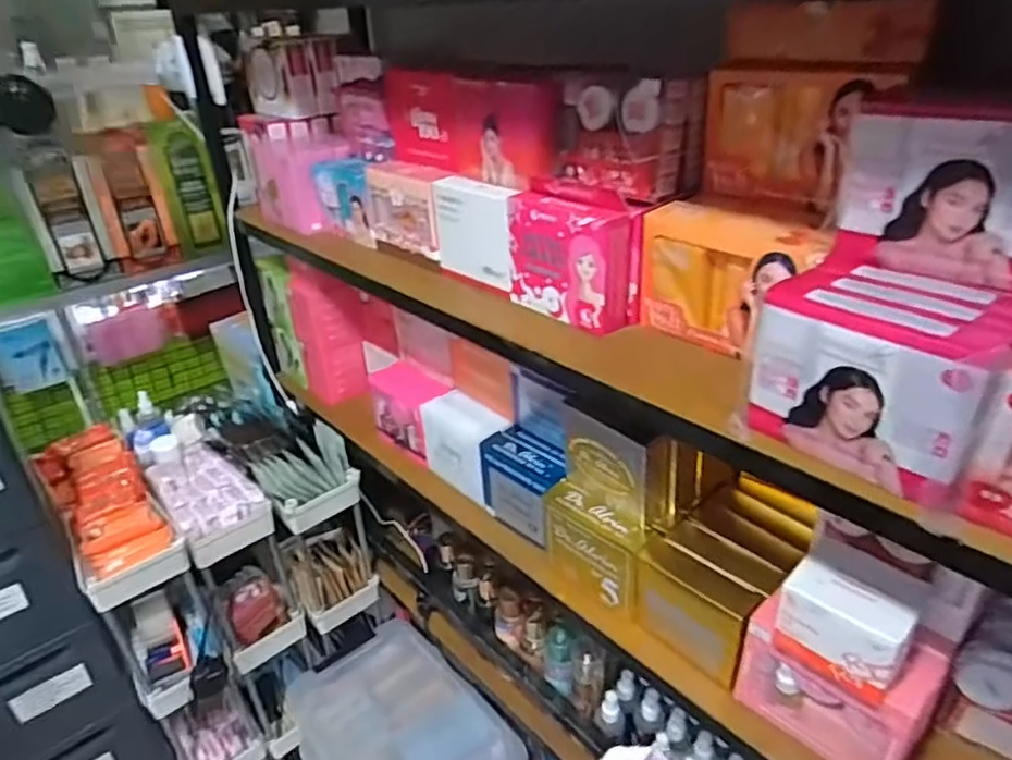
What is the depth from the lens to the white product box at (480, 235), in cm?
77.3
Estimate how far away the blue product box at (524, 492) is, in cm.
87.3
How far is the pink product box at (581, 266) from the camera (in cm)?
68.3
